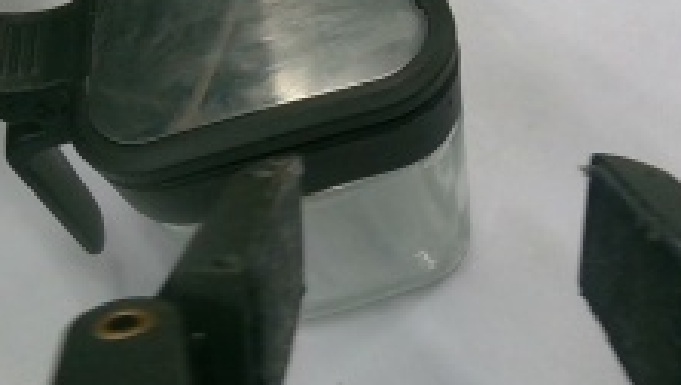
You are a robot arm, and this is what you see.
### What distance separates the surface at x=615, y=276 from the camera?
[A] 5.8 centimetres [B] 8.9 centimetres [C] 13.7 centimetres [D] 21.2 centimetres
[B] 8.9 centimetres

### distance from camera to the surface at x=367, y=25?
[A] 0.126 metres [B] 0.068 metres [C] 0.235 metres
[A] 0.126 metres

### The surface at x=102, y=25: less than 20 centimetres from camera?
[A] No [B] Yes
[B] Yes

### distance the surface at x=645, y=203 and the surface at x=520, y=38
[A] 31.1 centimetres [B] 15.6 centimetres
[B] 15.6 centimetres

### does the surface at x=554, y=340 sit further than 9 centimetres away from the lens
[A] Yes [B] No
[A] Yes

